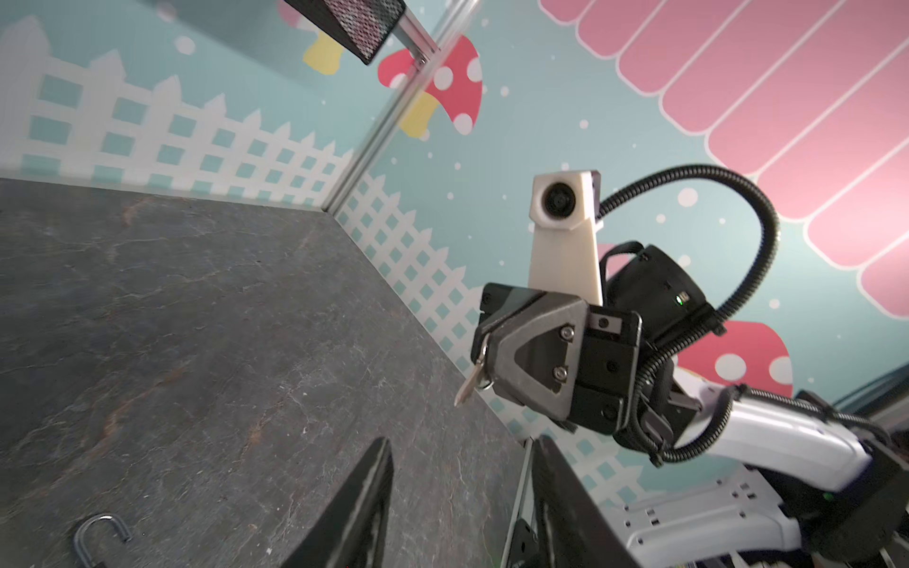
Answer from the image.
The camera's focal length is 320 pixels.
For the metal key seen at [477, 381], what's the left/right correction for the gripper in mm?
right: 9 millimeters
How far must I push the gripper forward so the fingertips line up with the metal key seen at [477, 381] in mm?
around 43 millimeters
